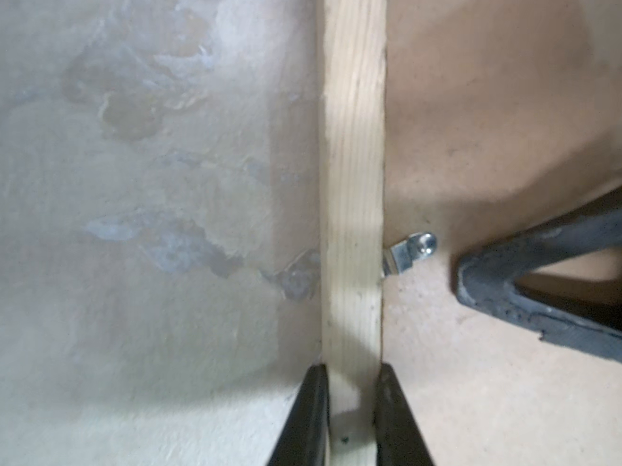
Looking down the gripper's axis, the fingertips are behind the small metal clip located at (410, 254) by 0.02 m.
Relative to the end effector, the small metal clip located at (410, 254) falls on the right.
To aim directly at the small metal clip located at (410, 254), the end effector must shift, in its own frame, up.
